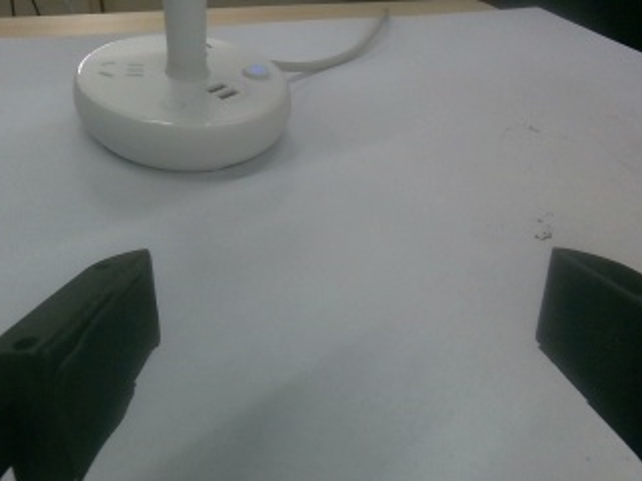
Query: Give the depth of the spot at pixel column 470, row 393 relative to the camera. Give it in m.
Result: 0.164
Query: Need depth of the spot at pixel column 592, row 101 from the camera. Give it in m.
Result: 0.396
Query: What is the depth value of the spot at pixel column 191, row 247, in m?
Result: 0.191
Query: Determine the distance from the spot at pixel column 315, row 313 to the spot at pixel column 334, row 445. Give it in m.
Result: 0.052
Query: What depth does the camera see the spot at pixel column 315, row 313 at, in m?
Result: 0.178
